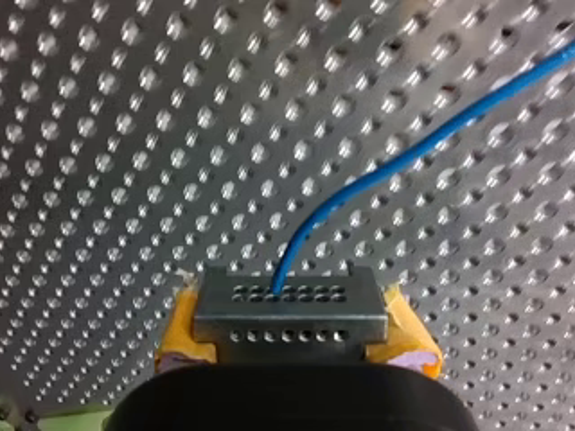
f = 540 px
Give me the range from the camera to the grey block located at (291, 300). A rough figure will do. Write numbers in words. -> twelve centimetres
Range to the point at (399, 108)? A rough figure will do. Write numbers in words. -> twenty-two centimetres
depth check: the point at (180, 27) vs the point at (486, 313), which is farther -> the point at (486, 313)
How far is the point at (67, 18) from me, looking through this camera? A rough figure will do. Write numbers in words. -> twenty-two centimetres
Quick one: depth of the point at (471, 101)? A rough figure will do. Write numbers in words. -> twenty-one centimetres
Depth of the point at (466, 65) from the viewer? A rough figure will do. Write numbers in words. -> twenty centimetres
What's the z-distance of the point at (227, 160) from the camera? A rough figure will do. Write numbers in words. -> twenty-five centimetres
